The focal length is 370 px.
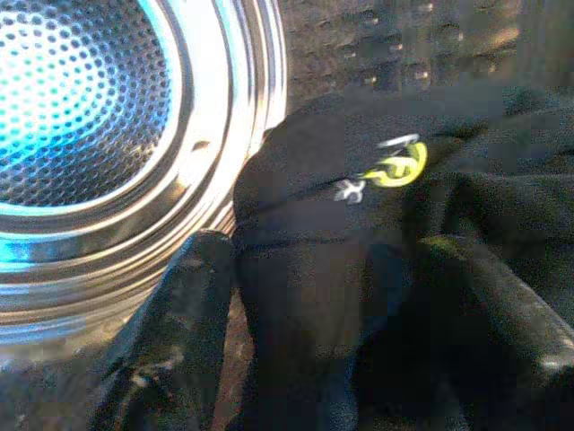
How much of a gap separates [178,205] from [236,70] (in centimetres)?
20.0

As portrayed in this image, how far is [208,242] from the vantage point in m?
0.084

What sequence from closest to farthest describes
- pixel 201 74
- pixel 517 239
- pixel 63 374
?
1. pixel 517 239
2. pixel 63 374
3. pixel 201 74

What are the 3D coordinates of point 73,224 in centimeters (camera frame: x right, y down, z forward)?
(-25.9, 1.2, 43.5)

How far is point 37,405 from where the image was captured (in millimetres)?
326

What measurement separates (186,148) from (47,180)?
0.171m

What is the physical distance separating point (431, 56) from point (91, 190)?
418mm

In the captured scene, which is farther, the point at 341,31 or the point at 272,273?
the point at 341,31

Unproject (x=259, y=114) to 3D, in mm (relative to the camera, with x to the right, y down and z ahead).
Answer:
(-45, -146, 534)

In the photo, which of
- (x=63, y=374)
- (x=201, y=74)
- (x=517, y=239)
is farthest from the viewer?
(x=201, y=74)

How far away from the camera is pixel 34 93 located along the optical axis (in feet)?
1.349

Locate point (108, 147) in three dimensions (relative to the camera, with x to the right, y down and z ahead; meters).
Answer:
(-0.230, -0.085, 0.461)

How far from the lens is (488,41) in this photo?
310 mm

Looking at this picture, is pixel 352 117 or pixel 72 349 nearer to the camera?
pixel 352 117

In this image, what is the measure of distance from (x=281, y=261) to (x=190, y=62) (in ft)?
1.472

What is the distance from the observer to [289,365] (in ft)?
0.317

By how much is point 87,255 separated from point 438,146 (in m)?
0.439

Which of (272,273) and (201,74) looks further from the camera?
(201,74)

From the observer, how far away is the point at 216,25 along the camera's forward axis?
469 millimetres

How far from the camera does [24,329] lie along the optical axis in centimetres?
37.8

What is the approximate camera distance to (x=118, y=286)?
0.443 m

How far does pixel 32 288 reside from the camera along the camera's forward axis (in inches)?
15.59

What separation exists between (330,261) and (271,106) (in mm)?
439
